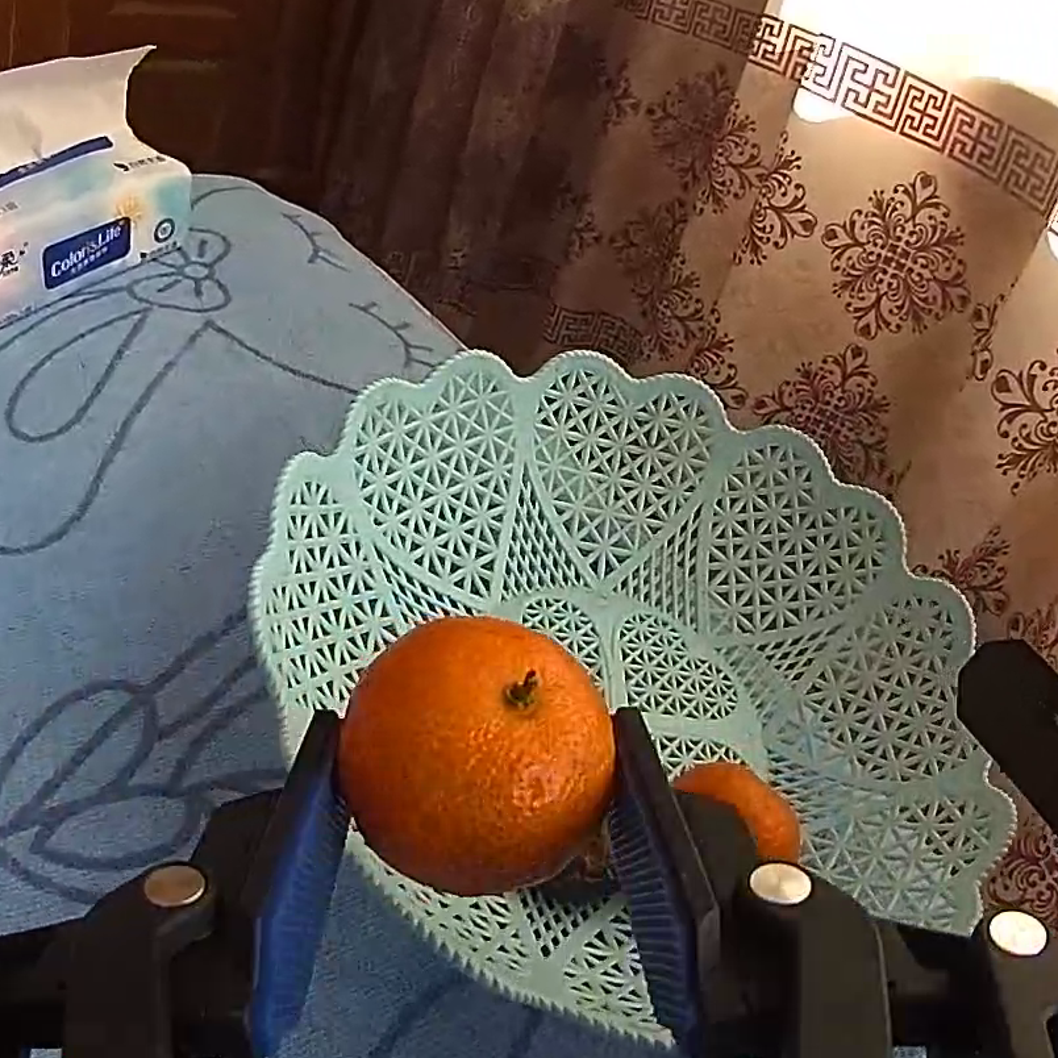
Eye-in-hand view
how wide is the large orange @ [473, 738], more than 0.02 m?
Yes.
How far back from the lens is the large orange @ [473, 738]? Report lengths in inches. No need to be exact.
About 4 in.
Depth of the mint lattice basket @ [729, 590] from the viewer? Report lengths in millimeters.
About 276 mm.
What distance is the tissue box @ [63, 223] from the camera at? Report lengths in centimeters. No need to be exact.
About 30 cm.
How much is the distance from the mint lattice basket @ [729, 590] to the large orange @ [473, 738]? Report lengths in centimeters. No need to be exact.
About 20 cm.
